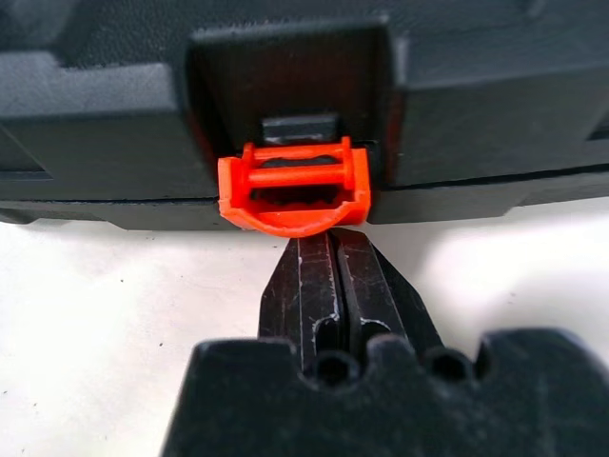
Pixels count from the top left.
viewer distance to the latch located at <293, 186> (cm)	7.5
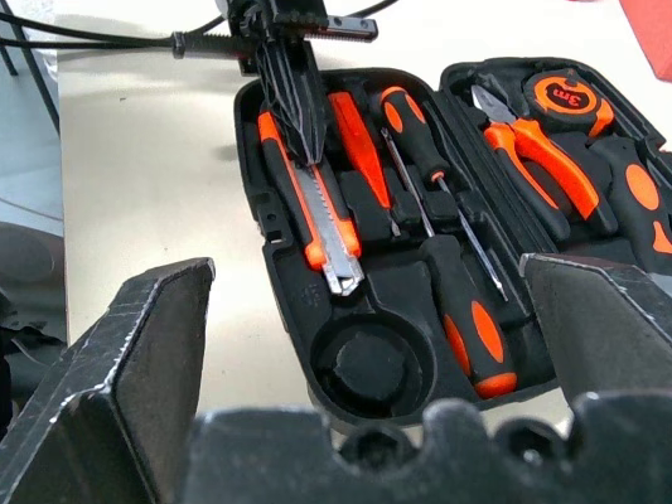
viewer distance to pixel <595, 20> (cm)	51.3
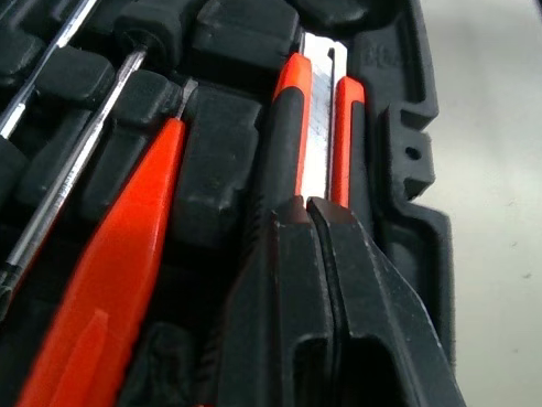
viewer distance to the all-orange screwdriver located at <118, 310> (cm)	9.0
